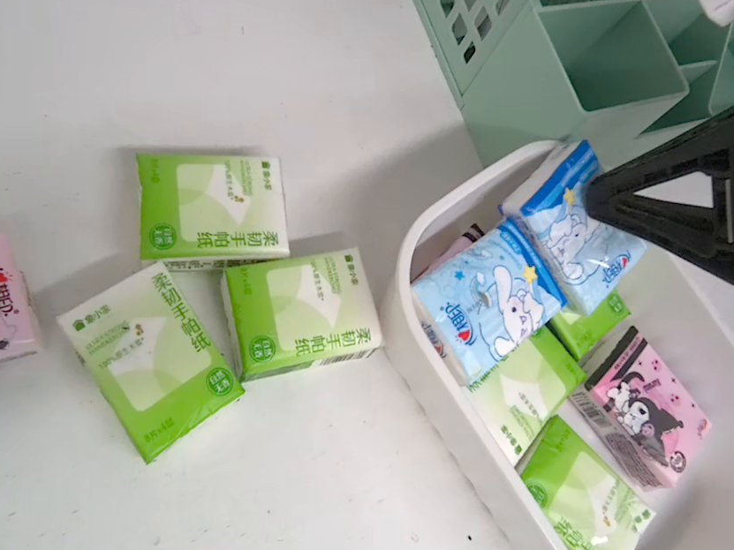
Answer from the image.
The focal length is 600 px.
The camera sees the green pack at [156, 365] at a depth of 10.7 in.
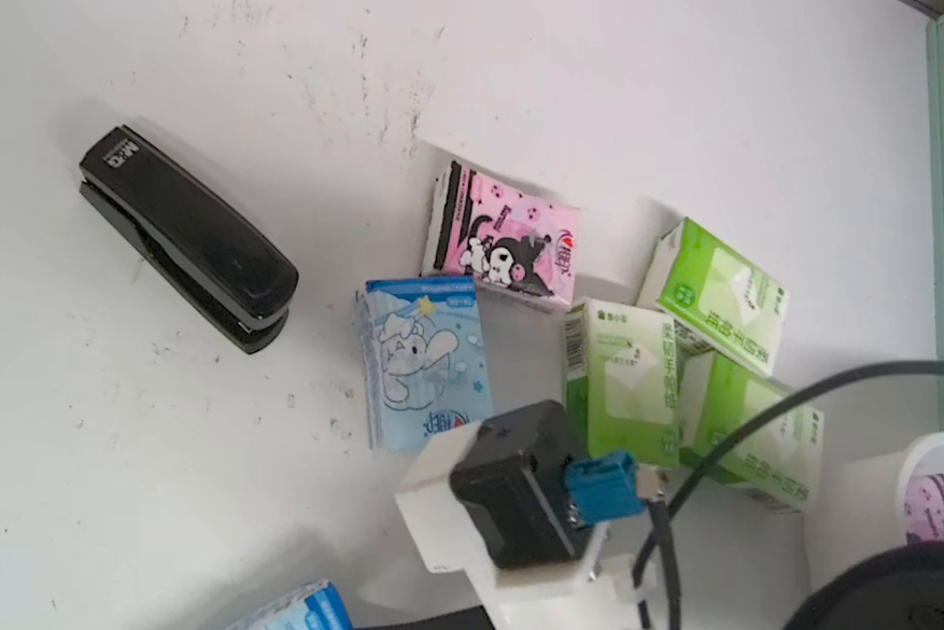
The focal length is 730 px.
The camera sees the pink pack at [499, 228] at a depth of 13.9 in.
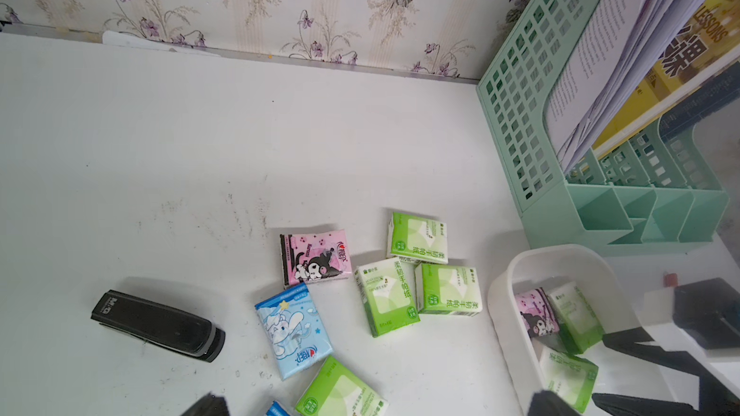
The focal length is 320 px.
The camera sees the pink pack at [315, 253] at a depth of 13.8 in.
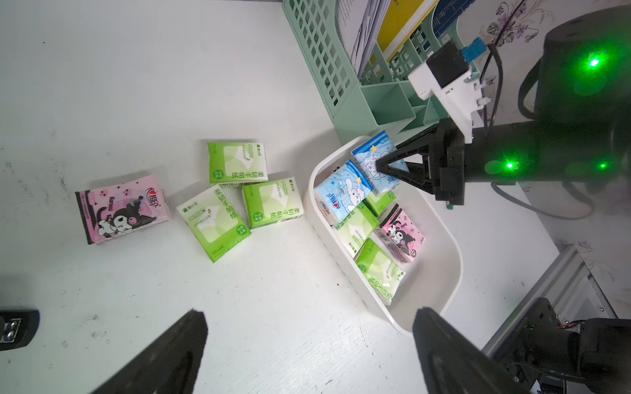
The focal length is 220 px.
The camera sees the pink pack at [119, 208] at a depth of 9.2 in.
